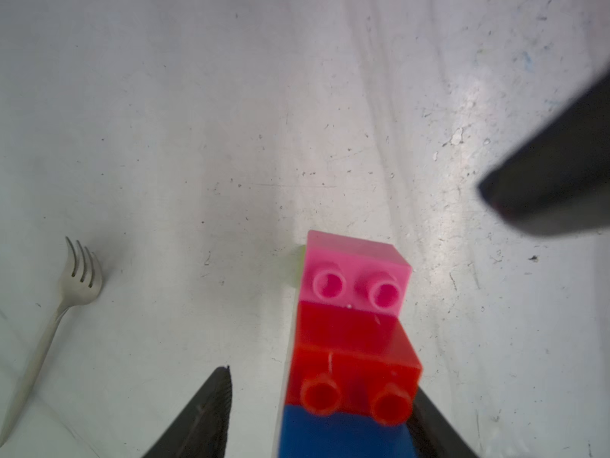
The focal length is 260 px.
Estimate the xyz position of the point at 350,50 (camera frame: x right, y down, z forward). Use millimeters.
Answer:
(25, -89, 138)

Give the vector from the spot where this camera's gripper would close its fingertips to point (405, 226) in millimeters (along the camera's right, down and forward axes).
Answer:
(64, -53, 68)

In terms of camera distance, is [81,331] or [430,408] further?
[81,331]

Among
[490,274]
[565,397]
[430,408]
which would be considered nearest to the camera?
[430,408]

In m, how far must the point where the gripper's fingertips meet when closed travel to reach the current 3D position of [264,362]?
0.108

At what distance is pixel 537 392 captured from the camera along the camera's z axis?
0.199m

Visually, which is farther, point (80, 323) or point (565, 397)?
point (565, 397)

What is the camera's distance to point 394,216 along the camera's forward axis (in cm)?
16.2

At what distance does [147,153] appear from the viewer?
0.150m

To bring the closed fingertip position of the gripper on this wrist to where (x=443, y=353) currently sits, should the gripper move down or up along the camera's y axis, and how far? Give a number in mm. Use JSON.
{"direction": "down", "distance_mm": 35}

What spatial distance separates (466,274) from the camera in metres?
0.173

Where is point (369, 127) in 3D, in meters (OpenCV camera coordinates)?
(0.037, -0.055, 0.148)

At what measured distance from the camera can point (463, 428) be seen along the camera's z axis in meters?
0.208

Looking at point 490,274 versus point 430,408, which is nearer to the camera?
point 430,408

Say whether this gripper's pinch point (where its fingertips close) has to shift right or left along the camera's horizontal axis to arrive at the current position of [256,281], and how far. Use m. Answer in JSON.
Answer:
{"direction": "left", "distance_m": 0.032}

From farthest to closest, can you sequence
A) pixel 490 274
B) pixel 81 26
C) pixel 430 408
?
pixel 490 274, pixel 81 26, pixel 430 408

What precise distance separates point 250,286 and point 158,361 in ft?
0.301

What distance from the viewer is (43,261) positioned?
0.546 feet

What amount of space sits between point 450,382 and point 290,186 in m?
0.184

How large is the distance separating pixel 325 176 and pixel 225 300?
10.4 centimetres

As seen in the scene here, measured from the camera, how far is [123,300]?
0.175 metres

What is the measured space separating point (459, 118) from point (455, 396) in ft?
0.627

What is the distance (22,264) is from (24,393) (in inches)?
4.03

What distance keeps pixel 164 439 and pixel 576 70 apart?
238mm

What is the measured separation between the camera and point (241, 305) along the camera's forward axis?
6.98 inches

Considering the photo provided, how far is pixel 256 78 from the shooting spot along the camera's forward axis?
5.55 inches

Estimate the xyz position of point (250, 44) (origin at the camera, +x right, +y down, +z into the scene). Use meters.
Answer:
(-0.029, -0.092, 0.137)
